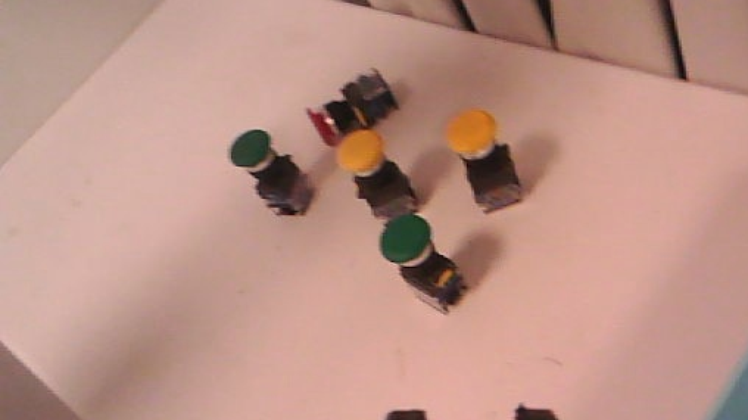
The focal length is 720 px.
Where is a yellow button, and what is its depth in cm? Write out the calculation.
Position in the image: (473, 128)
Opposite edges: (446, 131), (495, 131)
Span in the image = 495 − 446 = 49 px
Actual span ≈ 3.8 cm
Distance from the camera = focal length × actual span ÷ span in the image = 720 × 3.8 ÷ 49 = 55.8 cm
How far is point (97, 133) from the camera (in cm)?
81.4
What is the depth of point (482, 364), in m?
0.519
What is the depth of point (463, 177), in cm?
61.4
